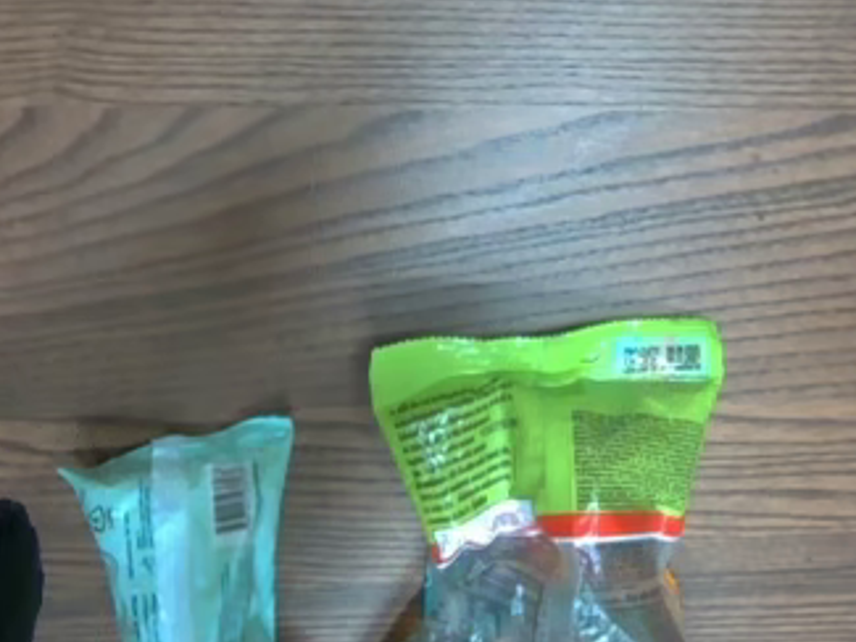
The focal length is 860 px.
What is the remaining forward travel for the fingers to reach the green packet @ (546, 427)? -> around 18.7 centimeters
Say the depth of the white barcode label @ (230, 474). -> around 31.9 centimeters
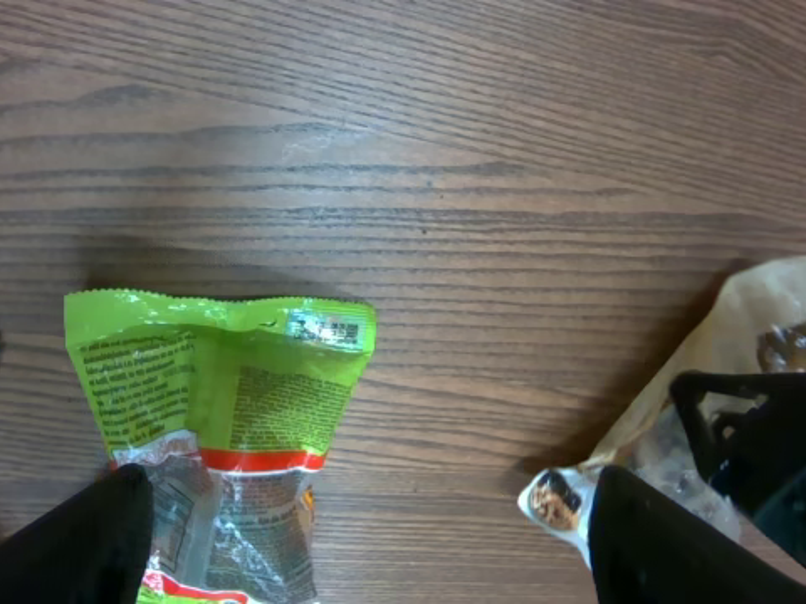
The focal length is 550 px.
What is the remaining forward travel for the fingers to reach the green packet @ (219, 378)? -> around 13.3 centimeters
